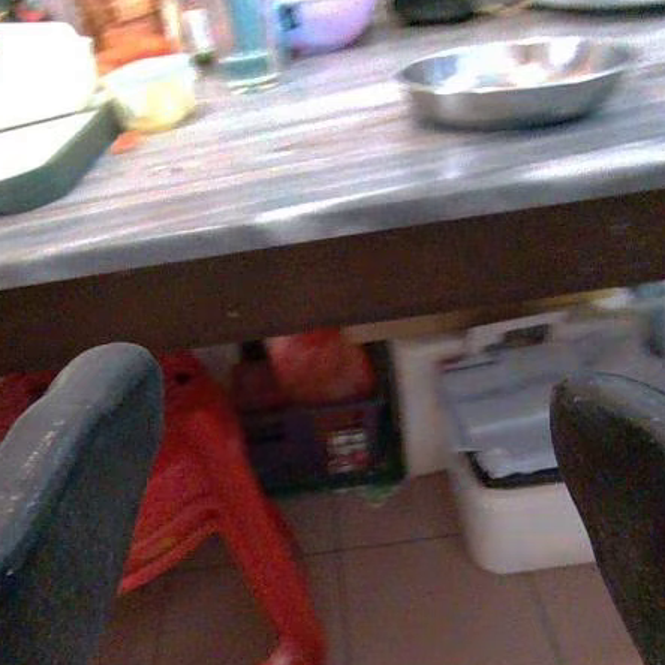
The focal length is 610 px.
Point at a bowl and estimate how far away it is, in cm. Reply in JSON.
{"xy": [575, 83], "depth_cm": 33.8}
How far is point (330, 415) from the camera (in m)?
1.022
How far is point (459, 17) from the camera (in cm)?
76.4
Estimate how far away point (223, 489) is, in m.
0.620
